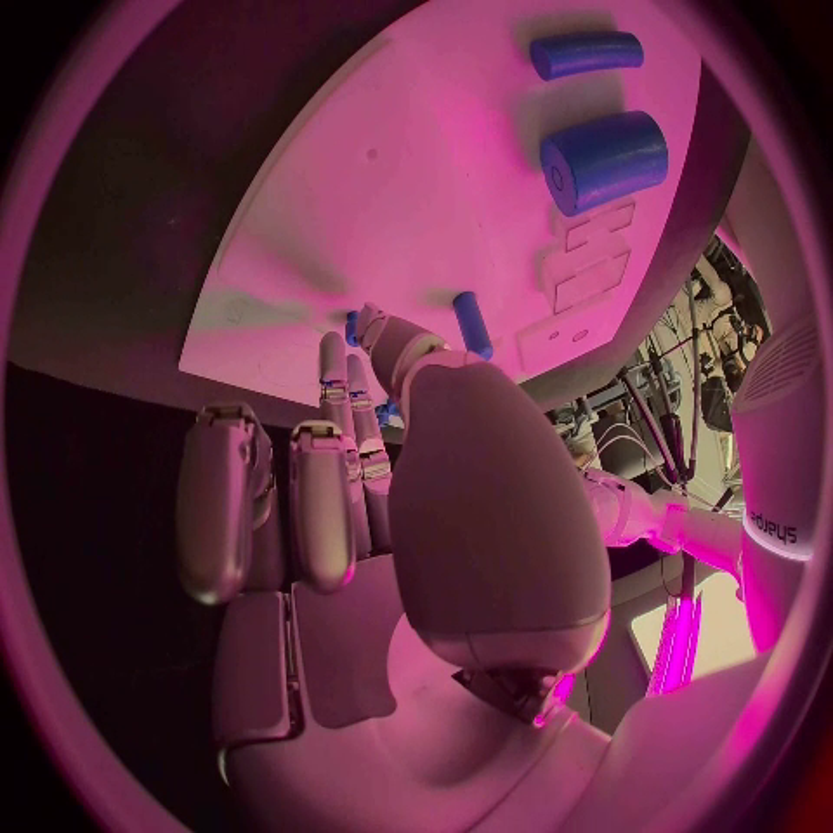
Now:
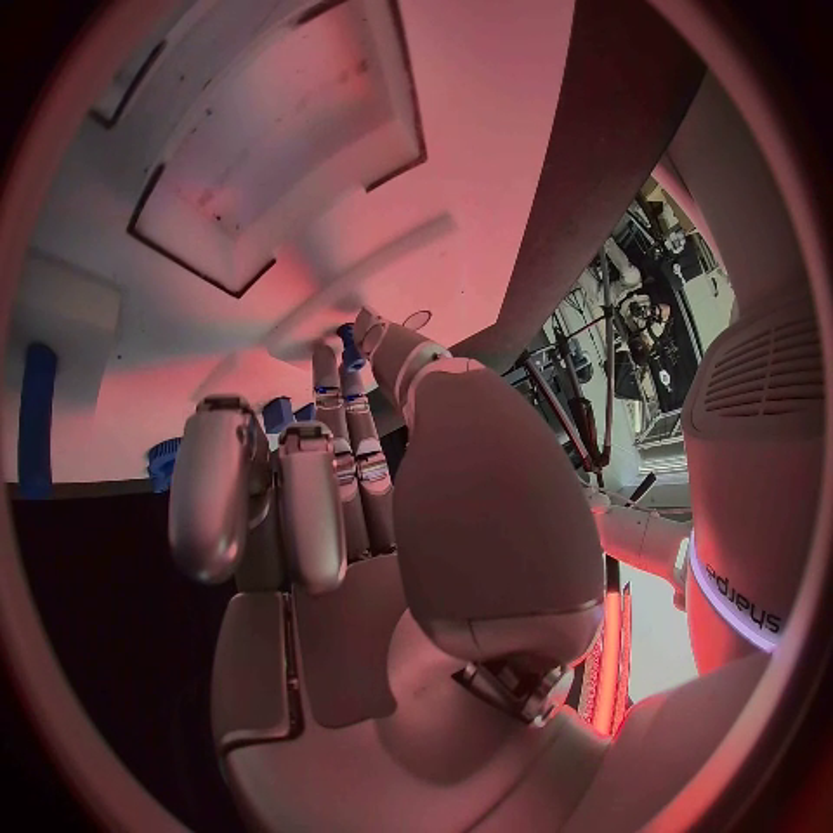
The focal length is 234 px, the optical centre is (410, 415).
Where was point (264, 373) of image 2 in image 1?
[506, 355]
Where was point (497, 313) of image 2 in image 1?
[614, 335]
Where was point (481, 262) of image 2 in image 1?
[614, 308]
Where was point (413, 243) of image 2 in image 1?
[594, 302]
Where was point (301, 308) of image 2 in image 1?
[543, 324]
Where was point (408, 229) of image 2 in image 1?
[594, 297]
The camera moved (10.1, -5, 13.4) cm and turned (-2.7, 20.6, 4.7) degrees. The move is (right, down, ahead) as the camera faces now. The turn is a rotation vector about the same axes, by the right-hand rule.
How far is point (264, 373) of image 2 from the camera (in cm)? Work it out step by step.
Match in image 1: (506, 355)
Lens distortion: too large to triangulate
Depth by eye ≈ 13.0 cm
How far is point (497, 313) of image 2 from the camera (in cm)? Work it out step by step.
Match in image 1: (614, 335)
Lens distortion: too large to triangulate
Depth by eye ≈ 22.7 cm
